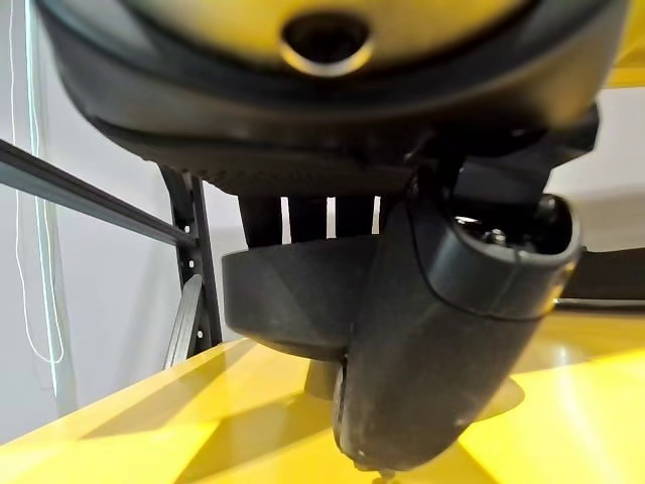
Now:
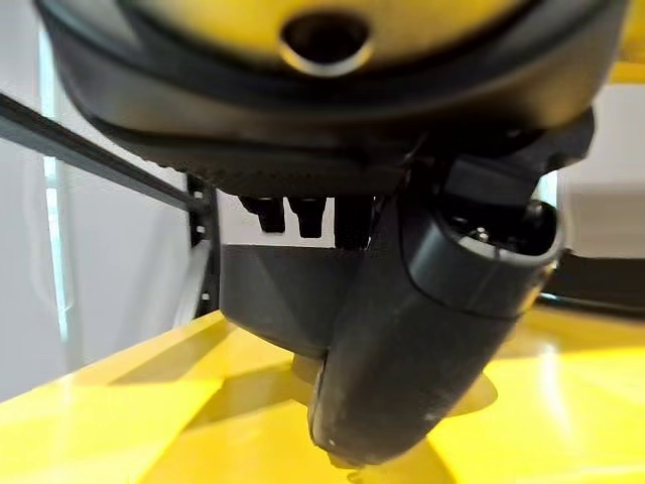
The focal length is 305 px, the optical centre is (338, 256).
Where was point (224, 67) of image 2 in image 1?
on the gripper
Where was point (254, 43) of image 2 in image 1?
on the gripper
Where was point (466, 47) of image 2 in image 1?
on the gripper
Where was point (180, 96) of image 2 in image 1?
on the gripper
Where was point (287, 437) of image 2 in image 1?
out of view
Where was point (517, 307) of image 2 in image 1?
on the gripper
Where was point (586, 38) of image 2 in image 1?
on the gripper
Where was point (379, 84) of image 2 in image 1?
on the gripper
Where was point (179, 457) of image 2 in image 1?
out of view
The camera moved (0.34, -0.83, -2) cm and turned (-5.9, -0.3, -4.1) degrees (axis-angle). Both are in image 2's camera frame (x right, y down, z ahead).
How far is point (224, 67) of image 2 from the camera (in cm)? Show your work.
Match in image 1: it moves with the camera, so can't triangulate
Depth by eye ≈ 4.5 cm
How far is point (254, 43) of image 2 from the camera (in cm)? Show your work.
Match in image 1: it moves with the camera, so can't triangulate
Depth by eye ≈ 4.2 cm
